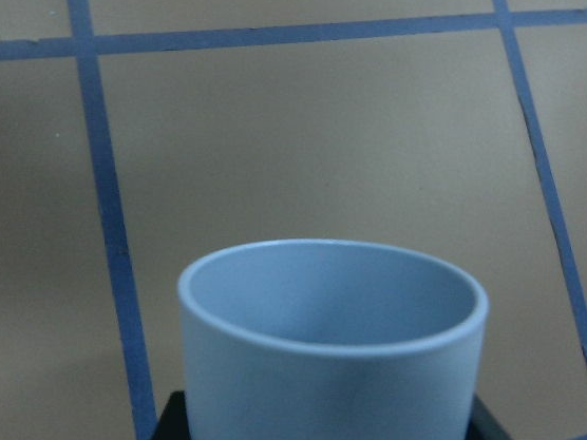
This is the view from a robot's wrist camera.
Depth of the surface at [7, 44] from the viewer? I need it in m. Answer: Roughly 0.222 m
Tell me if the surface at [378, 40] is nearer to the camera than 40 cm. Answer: Yes
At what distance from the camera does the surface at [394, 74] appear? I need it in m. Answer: Roughly 0.274 m
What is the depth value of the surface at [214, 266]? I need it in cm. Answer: Roughly 18.7 cm
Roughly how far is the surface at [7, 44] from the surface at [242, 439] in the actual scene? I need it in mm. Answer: Roughly 208 mm
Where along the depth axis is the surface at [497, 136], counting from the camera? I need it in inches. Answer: Roughly 11.2 in
